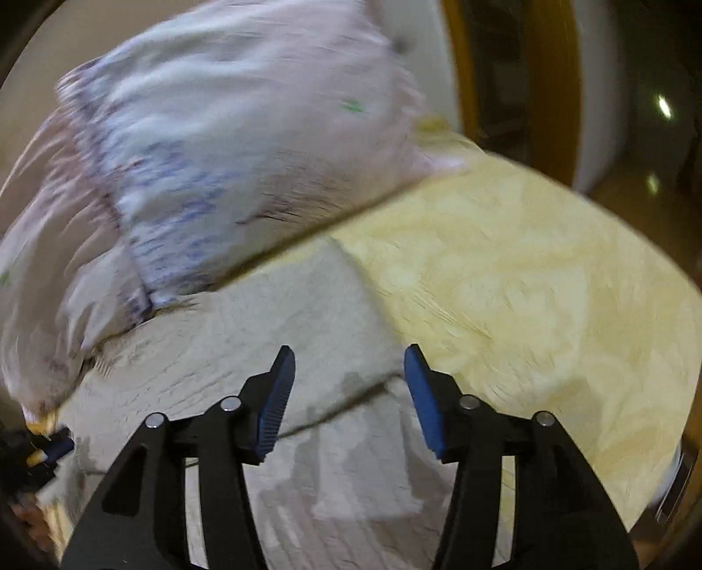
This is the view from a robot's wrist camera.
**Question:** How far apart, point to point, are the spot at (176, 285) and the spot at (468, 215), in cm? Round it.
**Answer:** About 34 cm.

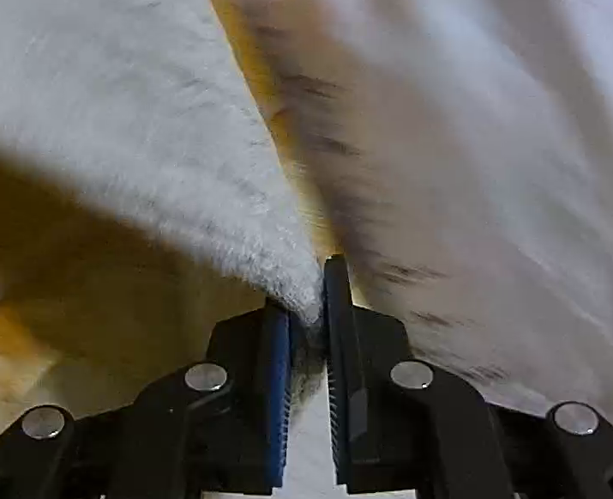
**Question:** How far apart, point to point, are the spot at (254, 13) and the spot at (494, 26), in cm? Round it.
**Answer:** About 13 cm.

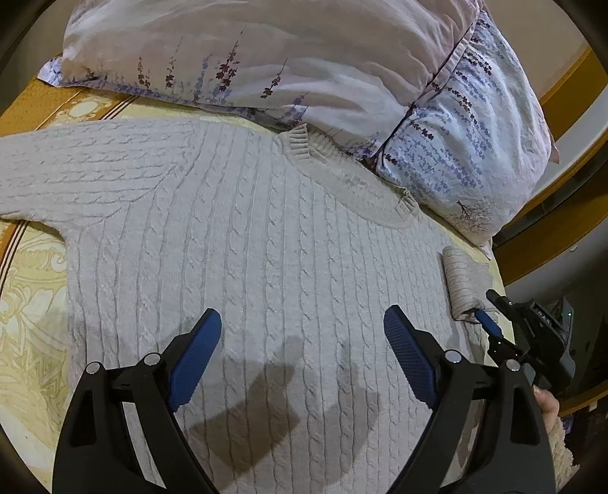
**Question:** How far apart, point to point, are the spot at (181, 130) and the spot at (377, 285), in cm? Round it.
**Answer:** About 26 cm.

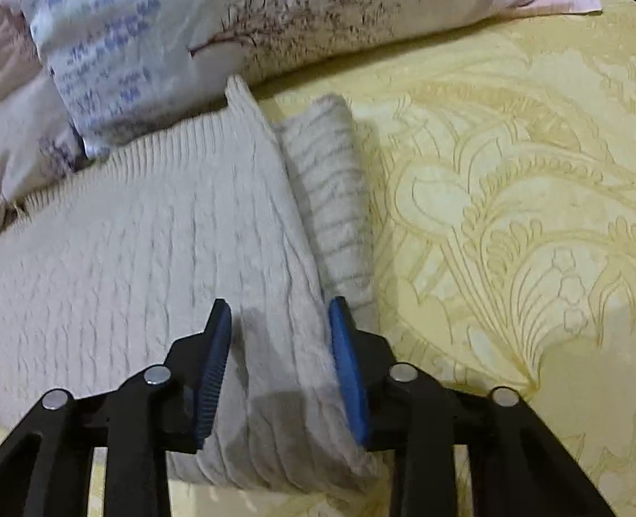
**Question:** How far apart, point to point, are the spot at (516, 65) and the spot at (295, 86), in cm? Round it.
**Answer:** About 16 cm.

